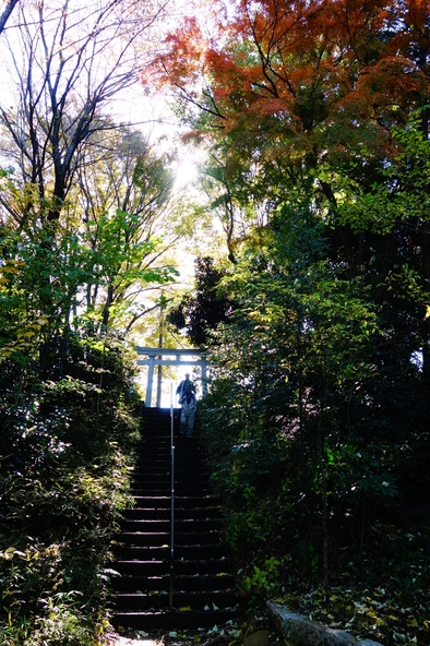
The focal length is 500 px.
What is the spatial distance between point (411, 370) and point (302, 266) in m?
2.41

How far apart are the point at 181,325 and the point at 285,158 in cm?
800

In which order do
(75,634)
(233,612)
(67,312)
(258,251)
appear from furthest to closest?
1. (258,251)
2. (67,312)
3. (233,612)
4. (75,634)

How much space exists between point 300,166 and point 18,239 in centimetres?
473

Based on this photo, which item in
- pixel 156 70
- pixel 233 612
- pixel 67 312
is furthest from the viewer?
pixel 156 70

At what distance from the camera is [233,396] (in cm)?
605

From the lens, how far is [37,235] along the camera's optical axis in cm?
659

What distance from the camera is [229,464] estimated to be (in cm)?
696

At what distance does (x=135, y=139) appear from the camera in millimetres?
12173

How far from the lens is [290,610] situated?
4.08 meters

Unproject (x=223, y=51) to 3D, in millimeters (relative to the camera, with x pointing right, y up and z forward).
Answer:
(140, 4622, 8325)

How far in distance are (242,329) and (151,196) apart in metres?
8.89

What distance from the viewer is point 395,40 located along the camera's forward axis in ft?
24.9

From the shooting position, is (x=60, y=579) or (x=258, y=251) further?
(x=258, y=251)

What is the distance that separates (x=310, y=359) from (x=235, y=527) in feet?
8.18

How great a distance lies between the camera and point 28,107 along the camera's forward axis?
26.7 feet

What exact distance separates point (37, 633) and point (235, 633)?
73.5 inches

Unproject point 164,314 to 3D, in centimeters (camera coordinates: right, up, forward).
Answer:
(-199, 33, 1945)

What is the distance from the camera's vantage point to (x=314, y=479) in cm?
478

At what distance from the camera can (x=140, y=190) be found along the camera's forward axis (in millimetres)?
13332

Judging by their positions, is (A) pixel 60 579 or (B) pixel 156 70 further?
(B) pixel 156 70

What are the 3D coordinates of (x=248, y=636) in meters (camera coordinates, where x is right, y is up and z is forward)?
(0.28, -2.66, 4.26)
